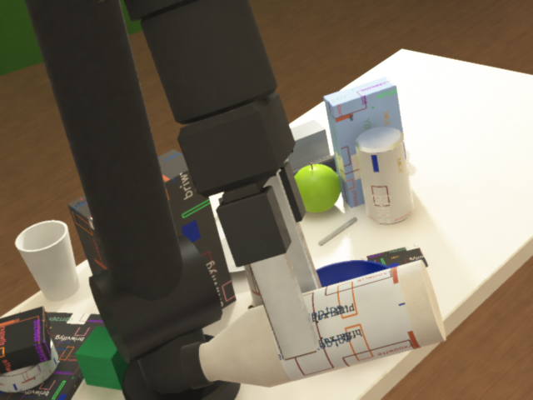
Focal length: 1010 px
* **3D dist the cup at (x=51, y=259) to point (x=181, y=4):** 0.81 metres
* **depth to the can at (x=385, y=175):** 1.35 metres
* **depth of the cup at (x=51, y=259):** 1.36 metres
